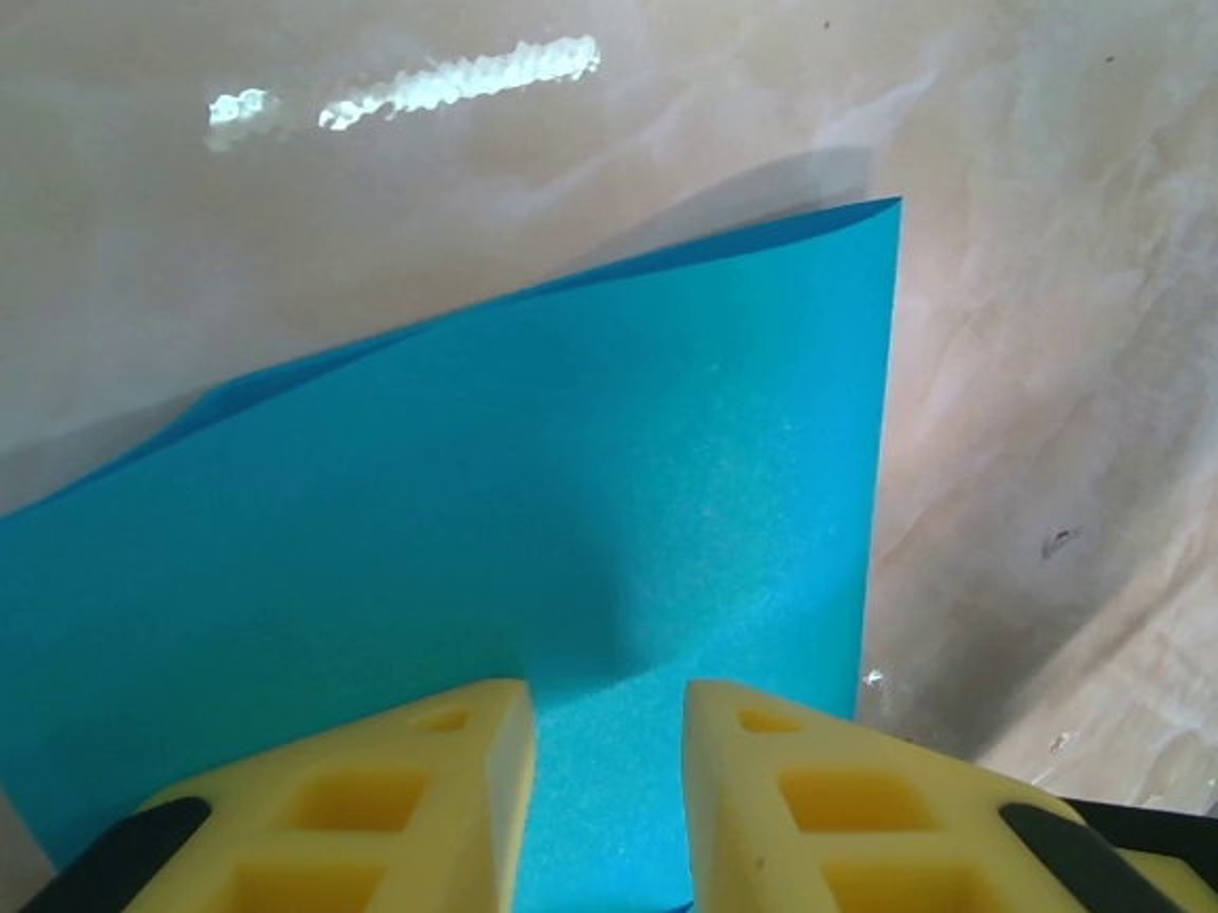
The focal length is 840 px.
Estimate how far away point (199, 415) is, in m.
0.06
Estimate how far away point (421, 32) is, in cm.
6.2
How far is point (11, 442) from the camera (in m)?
0.06
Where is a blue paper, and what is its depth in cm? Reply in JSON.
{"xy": [588, 485], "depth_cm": 8.5}
